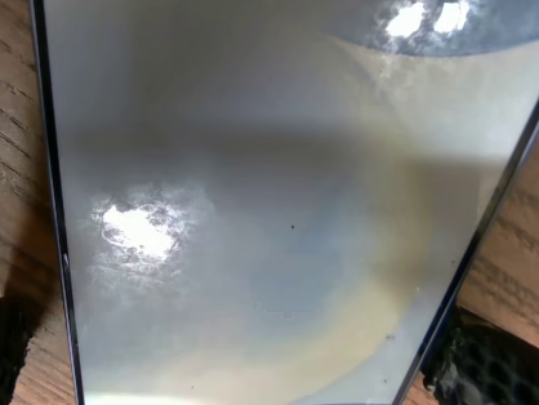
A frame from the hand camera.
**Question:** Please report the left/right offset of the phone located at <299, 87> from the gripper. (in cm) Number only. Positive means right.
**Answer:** 1.2

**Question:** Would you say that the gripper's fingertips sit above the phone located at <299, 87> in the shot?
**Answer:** no

